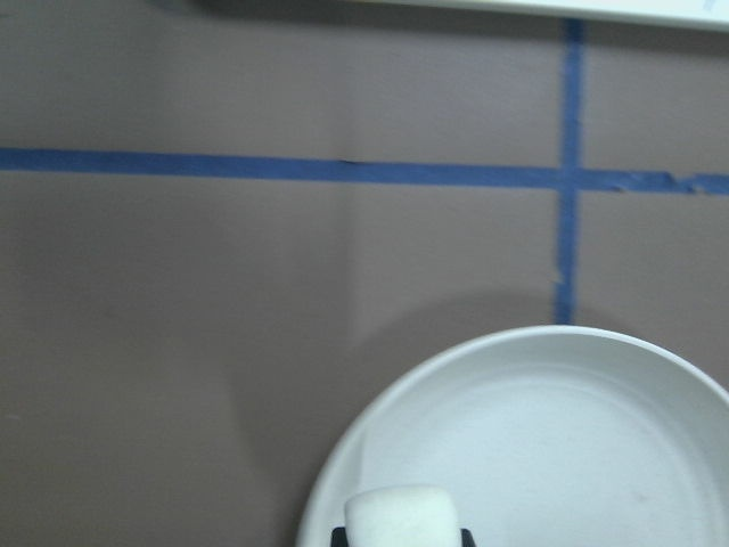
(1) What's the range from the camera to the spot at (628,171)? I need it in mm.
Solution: Maybe 244 mm.
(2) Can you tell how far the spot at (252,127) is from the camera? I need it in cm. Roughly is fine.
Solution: 24 cm, roughly.
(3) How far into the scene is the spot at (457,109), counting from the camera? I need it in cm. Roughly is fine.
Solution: It's 24 cm away.
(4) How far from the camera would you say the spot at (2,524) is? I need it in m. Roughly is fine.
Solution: The camera is 0.23 m from the spot at (2,524).
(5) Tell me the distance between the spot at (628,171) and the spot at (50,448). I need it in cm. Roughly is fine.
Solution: About 29 cm.
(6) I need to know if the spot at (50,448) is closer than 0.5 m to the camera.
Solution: Yes.
